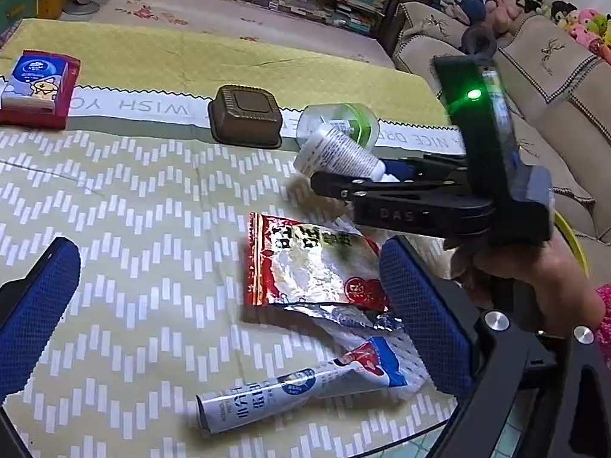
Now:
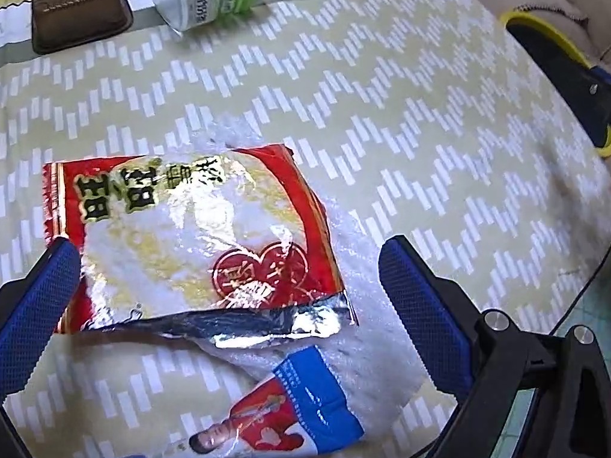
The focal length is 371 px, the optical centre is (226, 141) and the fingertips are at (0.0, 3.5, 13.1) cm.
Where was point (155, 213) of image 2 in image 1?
[318, 252]
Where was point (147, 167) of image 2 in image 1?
[313, 229]
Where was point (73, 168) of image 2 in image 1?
[268, 219]
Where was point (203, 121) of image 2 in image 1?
[326, 218]
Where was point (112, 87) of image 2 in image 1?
[271, 182]
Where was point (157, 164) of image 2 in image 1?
[317, 229]
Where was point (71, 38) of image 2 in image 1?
[242, 140]
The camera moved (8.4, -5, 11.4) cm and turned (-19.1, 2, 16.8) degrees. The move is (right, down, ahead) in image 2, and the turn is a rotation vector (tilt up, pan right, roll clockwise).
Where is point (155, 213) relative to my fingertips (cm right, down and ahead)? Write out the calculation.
Match in image 1: (318, 252)
Lens distortion: too large to triangulate
Estimated depth ~ 12.8 cm
Right of the camera = (x - centre x) * depth / focal length = (155 - 226) * 12.8 / 371 = -2.4 cm
Down from the camera = (y - centre y) * depth / focal length = (213 - 141) * 12.8 / 371 = 2.5 cm
From the fingertips = (right, down, depth) - fingertips = (-2.4, 2.5, 12.8) - (0.0, 3.5, 13.1) = (-2.4, -1.0, -0.3) cm
Between the fingers? maybe
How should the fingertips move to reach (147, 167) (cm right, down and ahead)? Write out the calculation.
Match in image 1: (313, 229)
Lens distortion: small
Without the rotation = (313, 229) rotated by (19.1, -2, -16.8) degrees = (302, 79)
Shift in x = 302 - 147 = 155 px
Pixels from centre = 302 - 226 = 76 px
Depth = (focal length * move right - pixels from centre * move ahead) / shift = (371 * 8.4 - 76 * 11.4) / 155 = (3116.4 - 866.4) / 155 = 2250 / 155 = 14.5 cm
Right of the camera = (x - centre x) * depth / focal length = (147 - 226) * 14.5 / 371 = -3.1 cm
Down from the camera = (y - centre y) * depth / focal length = (167 - 141) * 14.5 / 371 = 1.0 cm
From the fingertips = (right, down, depth) - fingertips = (-3.1, 1.0, 14.5) - (0.0, 3.5, 13.1) = (-3.1, -2.5, 1.4) cm
Between the fingers? no
